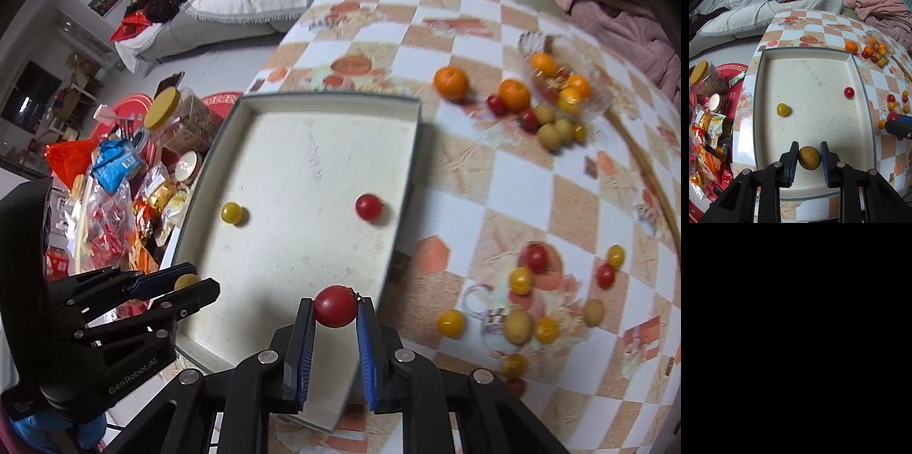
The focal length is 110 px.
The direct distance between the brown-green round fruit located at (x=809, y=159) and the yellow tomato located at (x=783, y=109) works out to 10 centimetres.
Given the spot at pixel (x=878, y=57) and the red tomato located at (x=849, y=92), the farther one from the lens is the spot at pixel (x=878, y=57).
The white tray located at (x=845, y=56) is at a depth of 22 centimetres.
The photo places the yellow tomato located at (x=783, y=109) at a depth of 18 centimetres.
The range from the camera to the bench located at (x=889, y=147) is 18 centimetres.
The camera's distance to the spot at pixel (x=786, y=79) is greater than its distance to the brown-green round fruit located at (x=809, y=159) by 12 centimetres.
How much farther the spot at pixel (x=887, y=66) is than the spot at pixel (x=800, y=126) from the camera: 7 centimetres.
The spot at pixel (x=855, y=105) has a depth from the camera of 21 centimetres.
